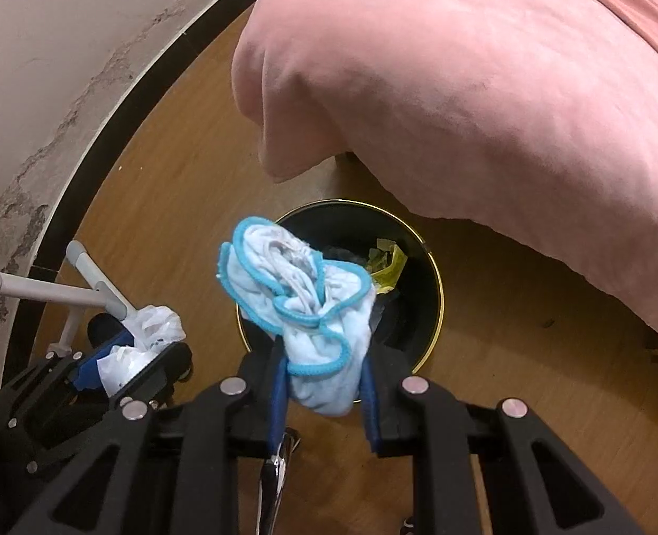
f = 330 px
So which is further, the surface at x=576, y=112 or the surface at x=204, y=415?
The surface at x=576, y=112.
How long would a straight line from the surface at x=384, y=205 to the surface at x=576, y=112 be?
46.6 cm.
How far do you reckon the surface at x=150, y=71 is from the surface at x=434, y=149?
84.9 cm.
